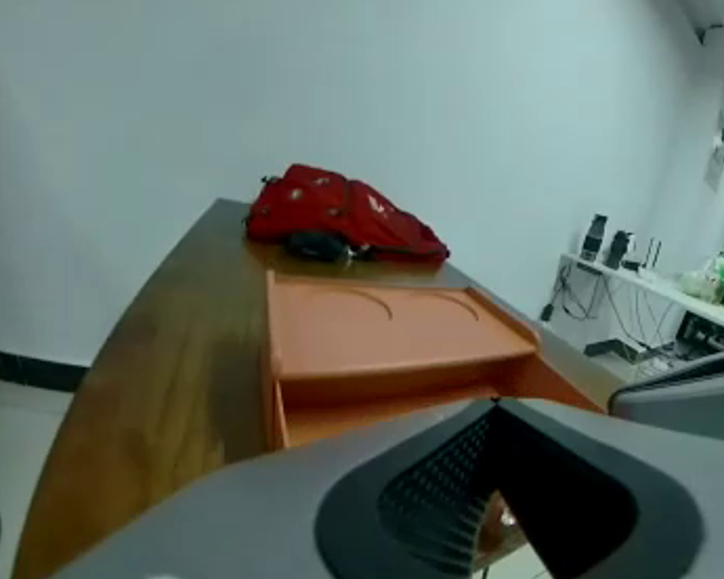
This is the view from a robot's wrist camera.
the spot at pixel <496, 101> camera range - 96.0 cm
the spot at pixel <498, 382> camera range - 30.6 cm
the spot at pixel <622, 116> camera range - 111.7 cm
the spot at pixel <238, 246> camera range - 59.8 cm
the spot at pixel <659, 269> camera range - 155.7 cm
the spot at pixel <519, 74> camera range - 92.6 cm
